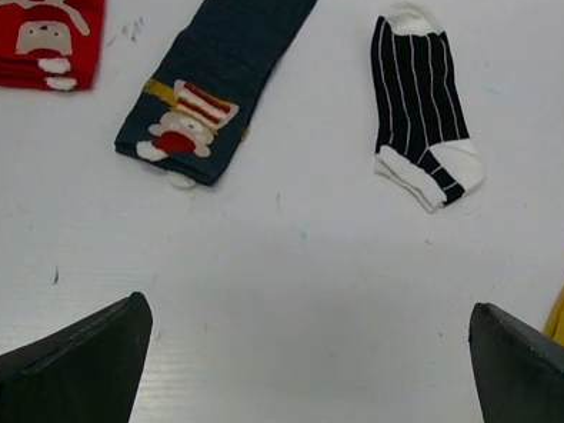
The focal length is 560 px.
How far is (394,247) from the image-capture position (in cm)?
44.0

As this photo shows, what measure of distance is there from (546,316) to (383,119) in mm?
215

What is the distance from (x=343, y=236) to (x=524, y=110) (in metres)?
0.237

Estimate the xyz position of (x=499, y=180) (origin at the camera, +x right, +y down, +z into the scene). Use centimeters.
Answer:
(19.4, -2.7, 48.6)

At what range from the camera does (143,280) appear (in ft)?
1.292

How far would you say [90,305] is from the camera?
38.1 cm

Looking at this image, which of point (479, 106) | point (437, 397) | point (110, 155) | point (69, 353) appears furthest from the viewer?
point (479, 106)

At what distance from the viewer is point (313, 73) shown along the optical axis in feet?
1.625

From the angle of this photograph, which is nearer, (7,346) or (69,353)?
(69,353)

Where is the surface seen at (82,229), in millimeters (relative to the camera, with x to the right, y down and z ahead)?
(-138, 13, 401)

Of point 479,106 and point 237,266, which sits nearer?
point 237,266

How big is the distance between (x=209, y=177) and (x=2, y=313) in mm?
164

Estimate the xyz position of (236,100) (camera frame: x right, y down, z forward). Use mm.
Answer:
(-35, -87, 455)

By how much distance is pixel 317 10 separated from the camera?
1.726 feet

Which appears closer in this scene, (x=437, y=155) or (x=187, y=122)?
(x=187, y=122)

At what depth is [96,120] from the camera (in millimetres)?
438

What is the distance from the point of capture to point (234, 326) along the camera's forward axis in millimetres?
392

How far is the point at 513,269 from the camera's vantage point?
45.2 cm

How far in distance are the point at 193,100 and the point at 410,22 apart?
0.222m

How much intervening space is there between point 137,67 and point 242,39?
0.290ft

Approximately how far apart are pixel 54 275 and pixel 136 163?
0.328 feet

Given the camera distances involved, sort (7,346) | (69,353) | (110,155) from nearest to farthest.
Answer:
(69,353), (7,346), (110,155)

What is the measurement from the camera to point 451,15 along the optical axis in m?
0.559
